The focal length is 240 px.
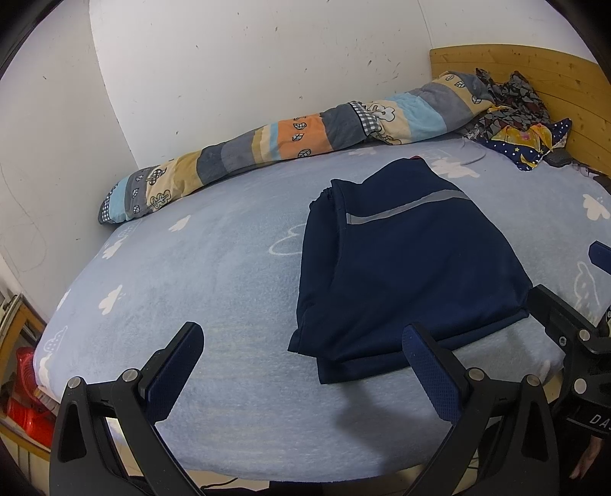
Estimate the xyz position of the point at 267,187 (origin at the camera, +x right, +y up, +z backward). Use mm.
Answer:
(-97, 187, -627)

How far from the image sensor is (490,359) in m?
0.161

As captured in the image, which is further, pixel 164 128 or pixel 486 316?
pixel 164 128

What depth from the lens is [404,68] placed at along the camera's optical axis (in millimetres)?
950

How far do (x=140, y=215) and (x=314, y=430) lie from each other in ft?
3.392

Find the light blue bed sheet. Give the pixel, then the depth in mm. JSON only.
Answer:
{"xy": [199, 290], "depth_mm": 353}

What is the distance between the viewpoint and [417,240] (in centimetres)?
25.4

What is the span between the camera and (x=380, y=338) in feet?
0.612

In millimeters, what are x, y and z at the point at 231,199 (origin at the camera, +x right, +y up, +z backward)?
(-201, 156, -633)

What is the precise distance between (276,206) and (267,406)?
15.90 inches

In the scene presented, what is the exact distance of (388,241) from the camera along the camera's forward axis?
0.266 metres

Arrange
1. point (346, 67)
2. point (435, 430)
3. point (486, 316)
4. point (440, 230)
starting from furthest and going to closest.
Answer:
point (346, 67) > point (440, 230) > point (486, 316) > point (435, 430)

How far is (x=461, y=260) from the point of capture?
214mm

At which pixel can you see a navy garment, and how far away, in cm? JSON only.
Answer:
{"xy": [405, 263], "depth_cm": 23.8}

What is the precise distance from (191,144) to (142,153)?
36.6cm

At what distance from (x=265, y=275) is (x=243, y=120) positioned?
1.137 metres

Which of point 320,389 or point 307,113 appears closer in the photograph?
point 320,389

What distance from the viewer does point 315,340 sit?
0.612 ft

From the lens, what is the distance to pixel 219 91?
0.994m
